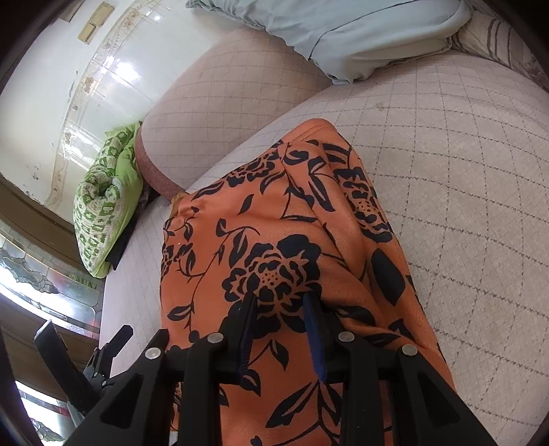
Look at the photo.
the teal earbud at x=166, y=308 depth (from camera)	not in this picture
pixel of the garment	x=275, y=240
